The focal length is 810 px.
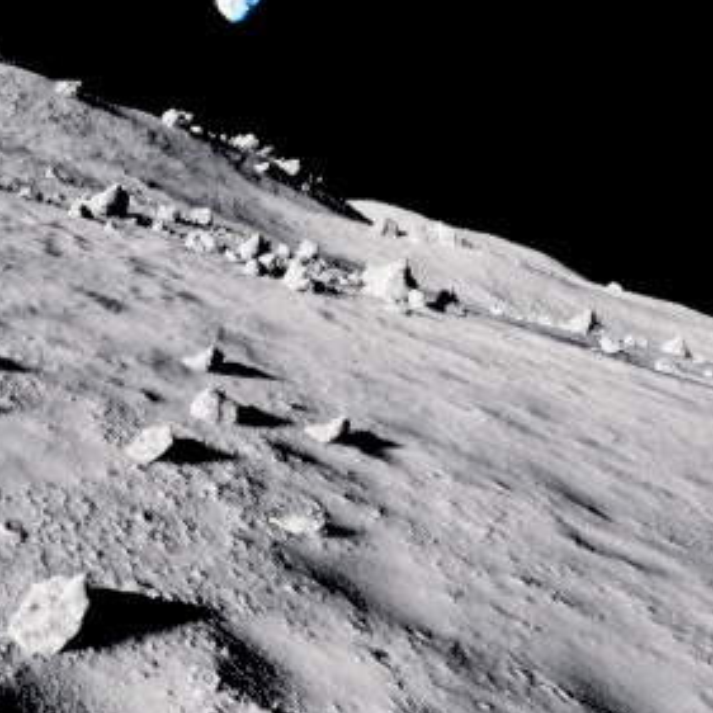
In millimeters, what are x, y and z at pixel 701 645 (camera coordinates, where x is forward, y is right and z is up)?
(5490, 2110, -1836)

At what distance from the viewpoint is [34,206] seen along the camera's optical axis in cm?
2473

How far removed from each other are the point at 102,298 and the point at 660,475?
24.4 ft

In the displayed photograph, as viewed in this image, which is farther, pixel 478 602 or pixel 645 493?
pixel 645 493

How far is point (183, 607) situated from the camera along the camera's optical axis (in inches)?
148

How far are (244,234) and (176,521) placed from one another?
4893 centimetres

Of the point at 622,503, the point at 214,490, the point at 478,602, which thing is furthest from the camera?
the point at 622,503

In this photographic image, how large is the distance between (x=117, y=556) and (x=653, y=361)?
19525 mm

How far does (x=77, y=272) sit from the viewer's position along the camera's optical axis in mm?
12703

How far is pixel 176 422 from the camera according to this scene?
6.51 meters

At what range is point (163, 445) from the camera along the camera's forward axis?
5.57m

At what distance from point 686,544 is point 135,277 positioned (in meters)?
9.73

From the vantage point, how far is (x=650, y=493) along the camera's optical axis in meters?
9.15

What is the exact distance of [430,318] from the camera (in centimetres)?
1968

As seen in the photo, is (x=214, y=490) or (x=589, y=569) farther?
(x=589, y=569)

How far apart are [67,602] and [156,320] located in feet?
24.8

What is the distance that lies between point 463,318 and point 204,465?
16.4 m

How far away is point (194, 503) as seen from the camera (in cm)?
501

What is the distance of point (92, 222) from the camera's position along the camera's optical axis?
25.4 meters

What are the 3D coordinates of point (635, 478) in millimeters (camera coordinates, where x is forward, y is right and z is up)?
(9642, 3001, -1379)

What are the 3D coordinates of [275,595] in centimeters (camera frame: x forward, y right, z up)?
(420, -45, -125)

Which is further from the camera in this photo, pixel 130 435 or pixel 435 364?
pixel 435 364

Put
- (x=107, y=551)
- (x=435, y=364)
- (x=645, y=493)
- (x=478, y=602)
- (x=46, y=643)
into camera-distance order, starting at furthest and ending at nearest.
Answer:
(x=435, y=364)
(x=645, y=493)
(x=478, y=602)
(x=107, y=551)
(x=46, y=643)
